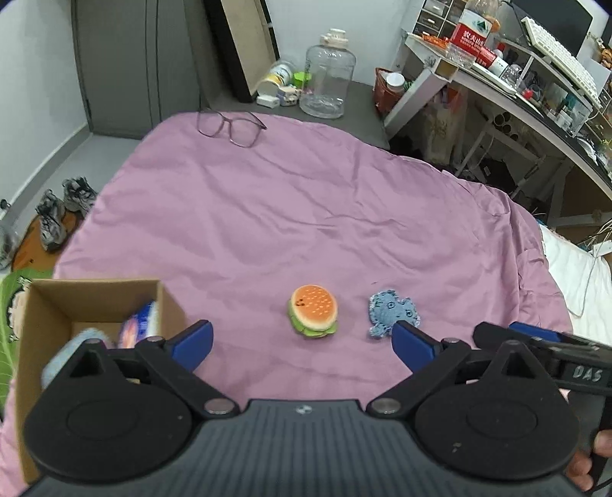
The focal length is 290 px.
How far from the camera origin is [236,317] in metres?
0.30

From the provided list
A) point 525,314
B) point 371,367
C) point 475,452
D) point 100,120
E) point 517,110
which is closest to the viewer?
point 475,452

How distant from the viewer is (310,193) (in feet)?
1.41

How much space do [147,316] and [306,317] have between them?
15.7cm

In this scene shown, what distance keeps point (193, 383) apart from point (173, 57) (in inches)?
48.29

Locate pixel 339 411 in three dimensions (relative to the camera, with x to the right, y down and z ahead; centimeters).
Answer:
(0.8, 3.6, 5.8)

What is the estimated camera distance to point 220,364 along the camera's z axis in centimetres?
27.2

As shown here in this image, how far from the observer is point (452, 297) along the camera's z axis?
361 mm

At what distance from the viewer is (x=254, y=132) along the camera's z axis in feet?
1.56

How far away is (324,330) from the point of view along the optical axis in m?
0.29

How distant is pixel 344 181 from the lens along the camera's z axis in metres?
0.46

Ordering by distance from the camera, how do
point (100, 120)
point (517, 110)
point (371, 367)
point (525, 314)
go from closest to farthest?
point (371, 367)
point (525, 314)
point (517, 110)
point (100, 120)

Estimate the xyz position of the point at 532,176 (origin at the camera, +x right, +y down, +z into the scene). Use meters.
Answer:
(0.908, -0.312, 0.826)

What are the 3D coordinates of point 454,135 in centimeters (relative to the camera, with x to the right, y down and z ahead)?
(49.0, -38.6, 77.1)

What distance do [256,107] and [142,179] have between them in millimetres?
378

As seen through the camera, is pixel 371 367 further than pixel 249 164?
No

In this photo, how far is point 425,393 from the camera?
6.3 centimetres

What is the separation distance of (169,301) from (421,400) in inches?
8.67

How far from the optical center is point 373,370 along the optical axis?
288 millimetres

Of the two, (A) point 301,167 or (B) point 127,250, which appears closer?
(B) point 127,250

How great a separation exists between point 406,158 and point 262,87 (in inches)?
16.28

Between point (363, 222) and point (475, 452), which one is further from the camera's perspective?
point (363, 222)

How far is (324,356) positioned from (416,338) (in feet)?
0.66
